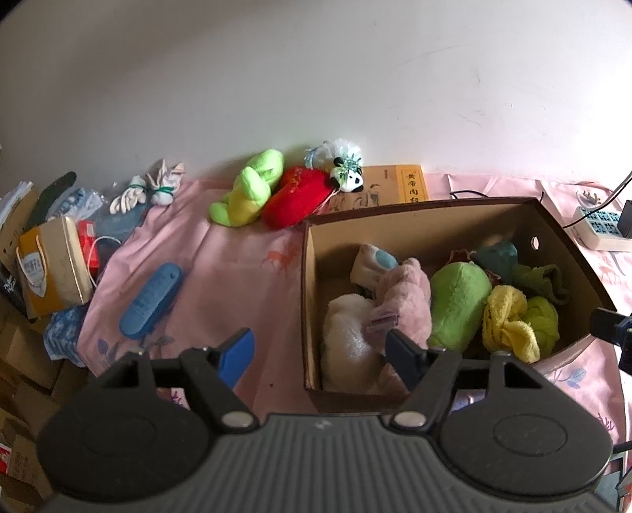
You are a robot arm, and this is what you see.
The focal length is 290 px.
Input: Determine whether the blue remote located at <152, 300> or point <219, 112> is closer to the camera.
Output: the blue remote located at <152, 300>
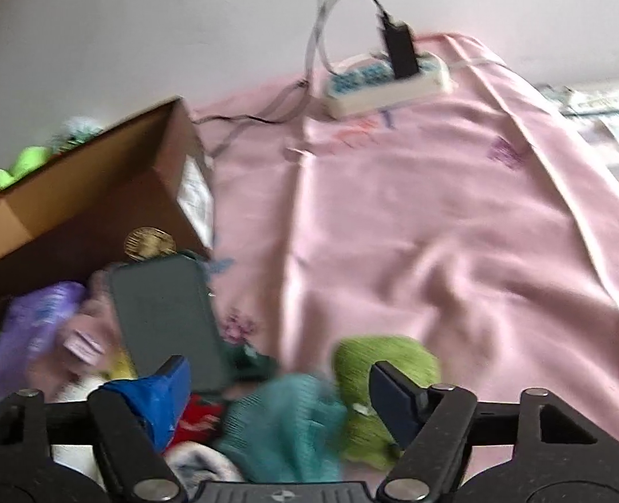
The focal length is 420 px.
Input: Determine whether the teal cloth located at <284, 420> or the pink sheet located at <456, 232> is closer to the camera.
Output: the teal cloth
